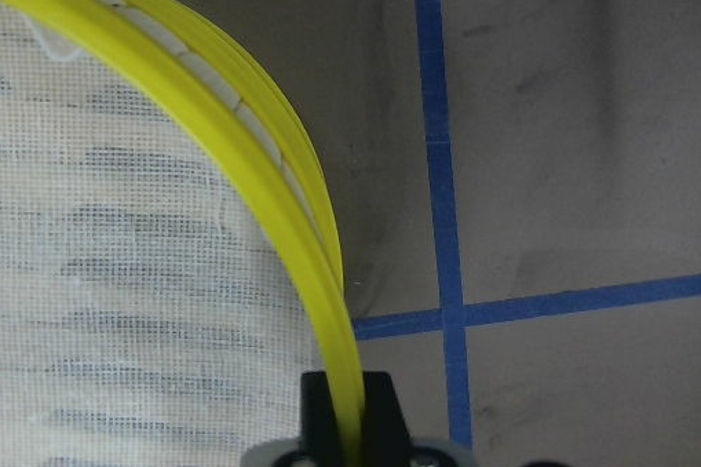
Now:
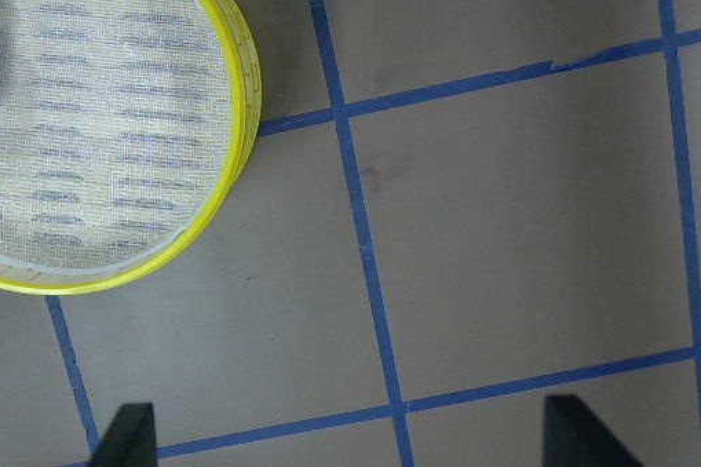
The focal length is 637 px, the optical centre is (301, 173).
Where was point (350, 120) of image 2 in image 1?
[468, 331]
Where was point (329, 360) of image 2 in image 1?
out of view
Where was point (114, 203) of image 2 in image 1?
out of view
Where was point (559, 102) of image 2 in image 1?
out of view
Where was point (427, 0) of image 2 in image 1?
[620, 151]
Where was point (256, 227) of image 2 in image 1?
out of view
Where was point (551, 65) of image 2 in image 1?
out of view
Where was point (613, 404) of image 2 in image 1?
out of view
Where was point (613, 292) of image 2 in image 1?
out of view
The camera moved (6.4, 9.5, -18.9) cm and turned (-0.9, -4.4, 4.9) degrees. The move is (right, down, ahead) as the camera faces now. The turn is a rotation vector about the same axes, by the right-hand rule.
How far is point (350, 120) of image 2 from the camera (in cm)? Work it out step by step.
In image 1: (468, 331)
Lens distortion: small
With the camera's turn undone = (468, 331) rotated by (0.9, 4.4, -4.9) degrees = (534, 307)
Parallax in y = 307 - 120 = 187 px
Pixels from centre = 307 - 173 = 134 px
Depth = (focal length * move down - pixels from centre * move ahead) / parallax = (637 * 9.5 - 134 * (-18.9)) / 187 = (6051.5 - (-2532.6)) / 187 = 8584.1 / 187 = 45.9 cm
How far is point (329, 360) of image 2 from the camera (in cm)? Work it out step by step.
In image 1: out of view, so can't triangulate
Depth ~ 49.4 cm
